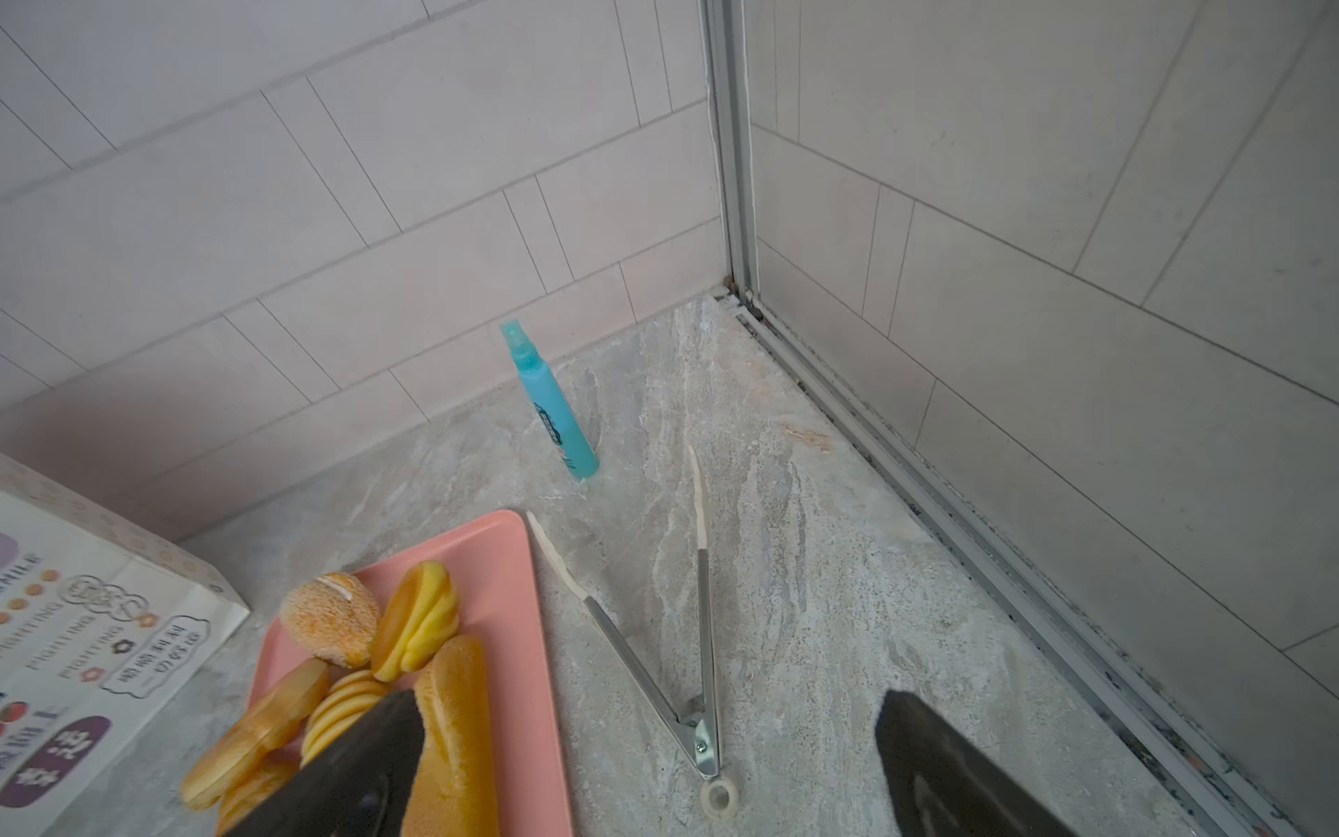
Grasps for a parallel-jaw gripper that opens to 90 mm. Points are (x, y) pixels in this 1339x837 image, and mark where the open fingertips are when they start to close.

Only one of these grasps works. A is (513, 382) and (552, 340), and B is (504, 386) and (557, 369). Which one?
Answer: A

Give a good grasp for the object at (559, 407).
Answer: [[507, 375], [551, 349]]

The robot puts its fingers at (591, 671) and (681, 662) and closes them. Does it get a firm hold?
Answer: Yes

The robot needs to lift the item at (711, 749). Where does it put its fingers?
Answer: [[623, 691], [656, 658]]

